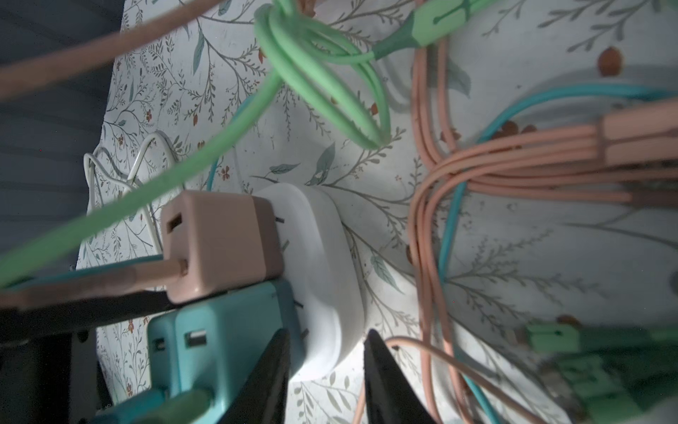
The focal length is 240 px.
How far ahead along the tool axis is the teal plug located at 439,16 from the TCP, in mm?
60 mm along the approach axis.
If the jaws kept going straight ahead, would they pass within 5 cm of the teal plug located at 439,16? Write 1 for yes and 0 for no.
0
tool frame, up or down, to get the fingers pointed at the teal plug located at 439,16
It's up in the gripper's frame.
